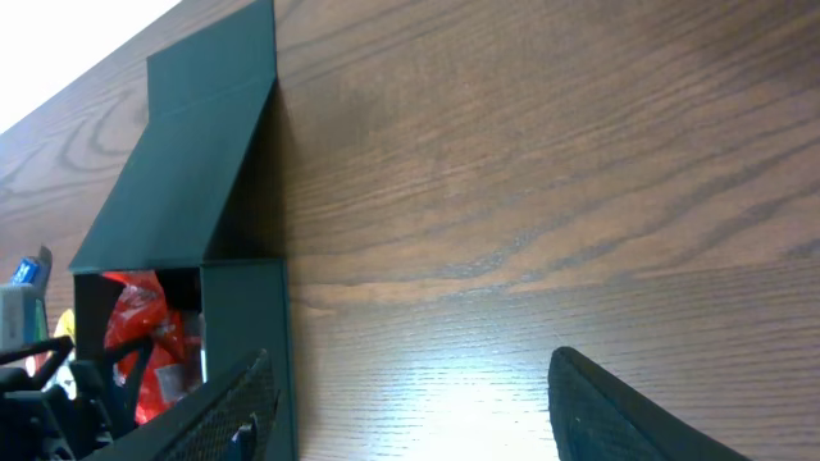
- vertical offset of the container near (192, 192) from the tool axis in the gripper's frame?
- down: 4.5 cm
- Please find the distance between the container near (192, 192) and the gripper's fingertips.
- 31.3 cm
